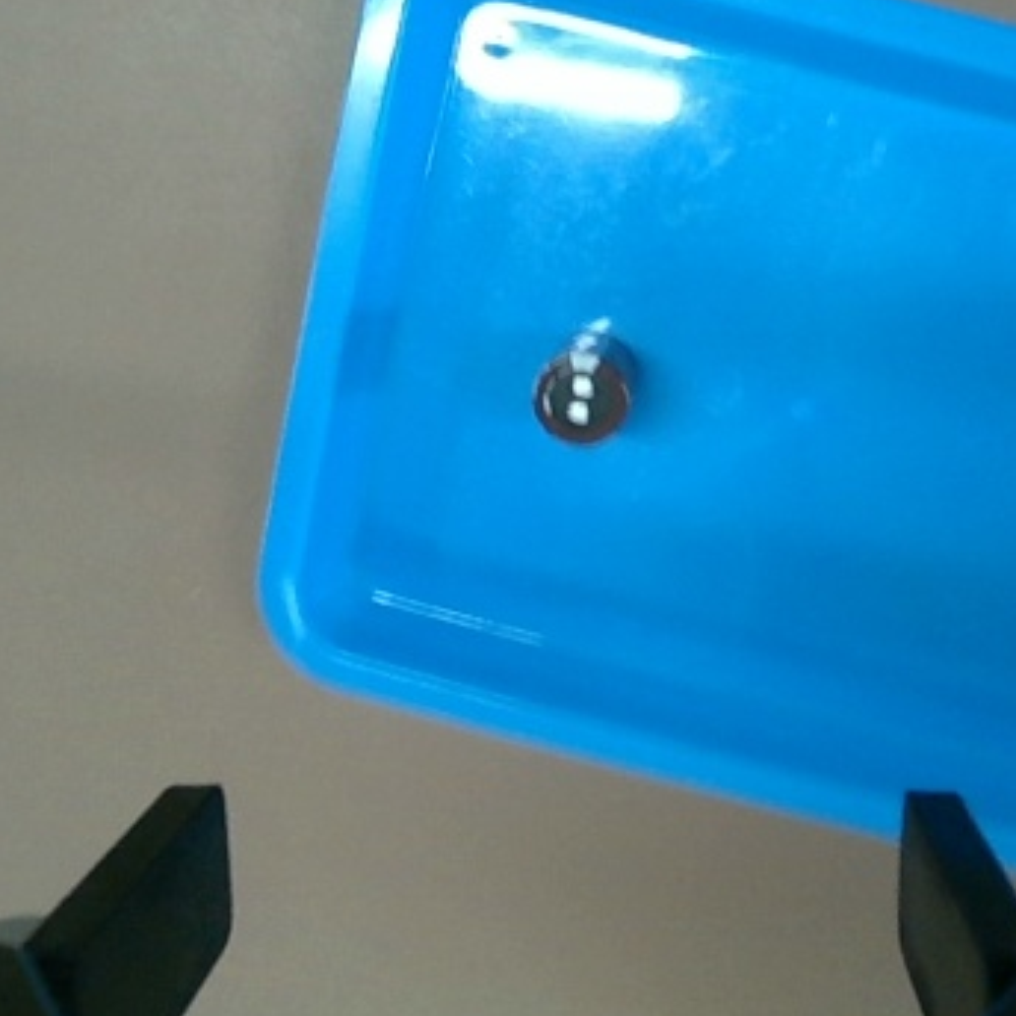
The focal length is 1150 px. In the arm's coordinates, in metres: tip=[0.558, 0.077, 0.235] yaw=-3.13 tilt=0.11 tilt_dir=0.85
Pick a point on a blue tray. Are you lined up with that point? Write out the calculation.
Blue tray: pixel (996, 335)
Where the gripper would land: (657, 482)
Error right in the picture ≈ 0.115 m
Error up in the picture ≈ 0.051 m
Picture right, in the arm's axes = (cos(yaw), sin(yaw)) = (cos(-3.13), sin(-3.13)) = (-1.000, -0.012)
Picture up, in the arm's axes = (-sin(yaw), cos(yaw)) = (0.012, -1.000)
Move = error right · picture right + error up · picture up = 0.115 · (-1.000, -0.012) + 0.051 · (0.012, -1.000) = (-0.114, -0.052) m
New position = tip + move = (0.558, 0.077) + (-0.114, -0.052) = (0.444, 0.025) m
Length of the move = √((-0.114)² + (-0.052)²) = 0.125 m
Lined up (within 0.02 m)? 0.125 ≥ 0.02, so no
